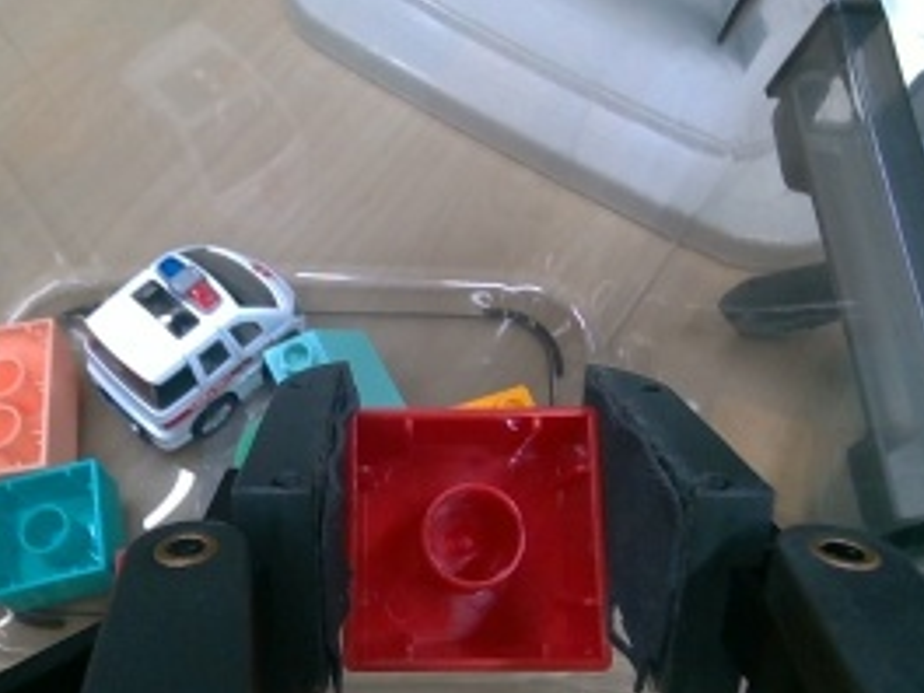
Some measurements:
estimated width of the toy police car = 6.0cm
